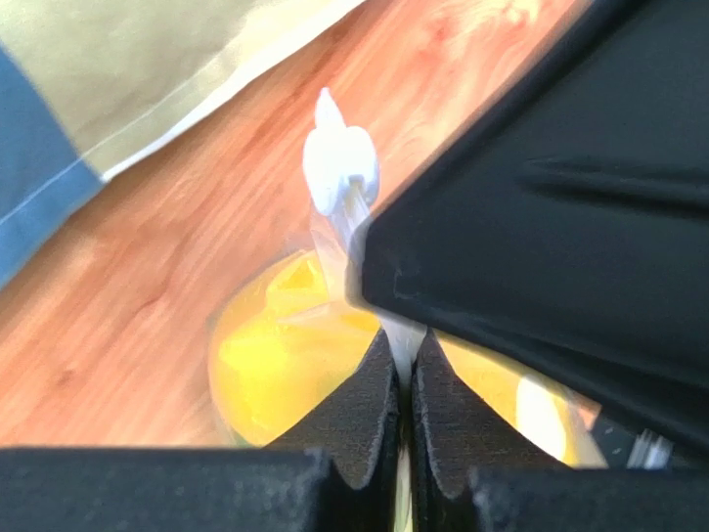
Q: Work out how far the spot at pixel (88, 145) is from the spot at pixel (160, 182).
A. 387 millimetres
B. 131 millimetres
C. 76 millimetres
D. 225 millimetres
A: C
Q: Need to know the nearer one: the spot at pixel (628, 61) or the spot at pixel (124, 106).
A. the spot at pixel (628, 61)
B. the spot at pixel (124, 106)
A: A
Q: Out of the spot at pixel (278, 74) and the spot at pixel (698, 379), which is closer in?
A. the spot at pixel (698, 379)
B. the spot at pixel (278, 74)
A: A
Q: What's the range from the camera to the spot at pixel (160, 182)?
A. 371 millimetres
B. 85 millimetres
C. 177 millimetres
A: A
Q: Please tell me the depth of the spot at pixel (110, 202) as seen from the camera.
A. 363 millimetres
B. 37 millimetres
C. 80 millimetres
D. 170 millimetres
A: A
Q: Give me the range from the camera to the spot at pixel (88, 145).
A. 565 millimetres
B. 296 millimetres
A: B
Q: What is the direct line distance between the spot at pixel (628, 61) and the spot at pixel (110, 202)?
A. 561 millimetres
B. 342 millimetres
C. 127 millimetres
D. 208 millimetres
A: B
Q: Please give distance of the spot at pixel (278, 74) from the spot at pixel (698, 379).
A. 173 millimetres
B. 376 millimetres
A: B
